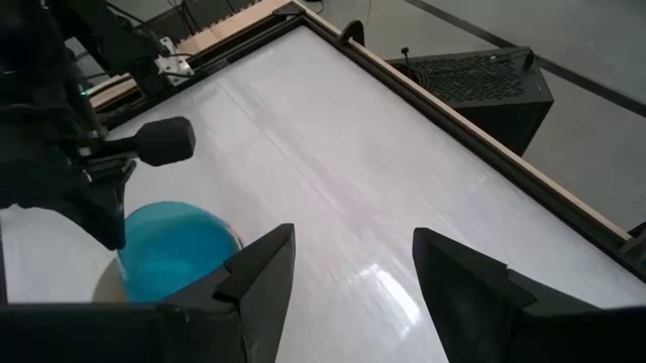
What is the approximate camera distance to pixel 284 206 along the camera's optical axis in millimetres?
523

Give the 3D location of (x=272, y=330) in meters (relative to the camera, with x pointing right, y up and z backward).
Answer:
(-0.013, -0.035, -0.078)

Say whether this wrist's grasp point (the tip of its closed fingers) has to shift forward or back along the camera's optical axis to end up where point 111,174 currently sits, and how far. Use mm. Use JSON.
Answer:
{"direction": "forward", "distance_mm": 172}

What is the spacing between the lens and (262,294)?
0.068m

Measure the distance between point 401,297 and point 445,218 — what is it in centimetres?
13.1

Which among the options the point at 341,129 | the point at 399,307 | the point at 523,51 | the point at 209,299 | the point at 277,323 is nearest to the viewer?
the point at 209,299

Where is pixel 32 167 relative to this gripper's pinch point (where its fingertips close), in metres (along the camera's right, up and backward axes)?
(-0.226, 0.030, -0.129)

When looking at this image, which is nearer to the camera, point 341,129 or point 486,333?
point 486,333

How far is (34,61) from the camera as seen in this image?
0.204m

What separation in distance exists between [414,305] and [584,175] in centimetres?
126.5

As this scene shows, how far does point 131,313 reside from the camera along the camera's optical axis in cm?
3.5

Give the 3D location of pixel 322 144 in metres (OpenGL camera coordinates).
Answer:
(-0.005, 0.068, -0.580)

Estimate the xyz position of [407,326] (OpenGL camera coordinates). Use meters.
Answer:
(0.100, -0.174, -0.396)

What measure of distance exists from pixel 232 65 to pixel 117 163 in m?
0.542

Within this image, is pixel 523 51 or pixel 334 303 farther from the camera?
pixel 523 51

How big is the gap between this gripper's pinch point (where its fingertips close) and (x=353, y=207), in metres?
0.394

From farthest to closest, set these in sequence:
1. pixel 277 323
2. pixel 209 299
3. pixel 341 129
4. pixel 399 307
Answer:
pixel 341 129 → pixel 399 307 → pixel 277 323 → pixel 209 299

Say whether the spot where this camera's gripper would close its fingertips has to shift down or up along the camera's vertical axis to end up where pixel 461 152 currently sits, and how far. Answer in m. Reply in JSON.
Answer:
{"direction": "up", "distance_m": 0.067}

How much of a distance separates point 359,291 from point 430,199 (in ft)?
0.565

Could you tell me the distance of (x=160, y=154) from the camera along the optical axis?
0.958 ft

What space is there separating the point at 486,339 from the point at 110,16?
667 millimetres

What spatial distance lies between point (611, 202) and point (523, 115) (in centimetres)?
63.8

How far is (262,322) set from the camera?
69 mm

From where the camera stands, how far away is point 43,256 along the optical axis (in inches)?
21.02

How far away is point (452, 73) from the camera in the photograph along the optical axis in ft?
3.122

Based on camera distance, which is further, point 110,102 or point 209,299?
point 110,102

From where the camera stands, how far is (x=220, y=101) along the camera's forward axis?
2.273 feet
